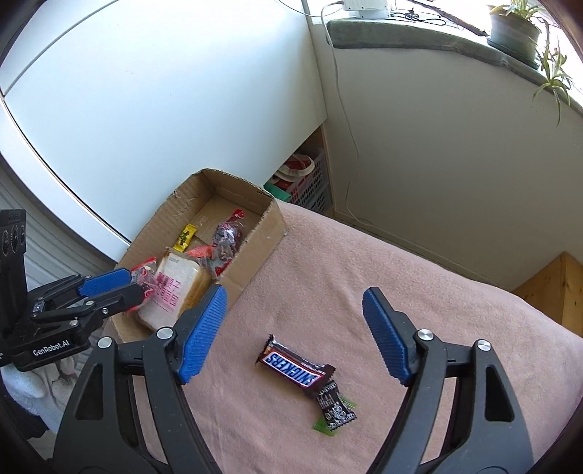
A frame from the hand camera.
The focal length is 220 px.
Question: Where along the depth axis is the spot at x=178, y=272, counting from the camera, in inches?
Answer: ~9.5 in

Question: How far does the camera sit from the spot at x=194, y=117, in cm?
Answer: ~32.3 cm

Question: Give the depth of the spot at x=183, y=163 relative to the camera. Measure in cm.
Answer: ~34.9 cm

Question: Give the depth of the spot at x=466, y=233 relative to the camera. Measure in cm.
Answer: ~59.7 cm

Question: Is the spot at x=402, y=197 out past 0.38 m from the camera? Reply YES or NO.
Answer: YES

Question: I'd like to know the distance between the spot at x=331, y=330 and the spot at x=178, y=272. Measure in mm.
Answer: ~187 mm

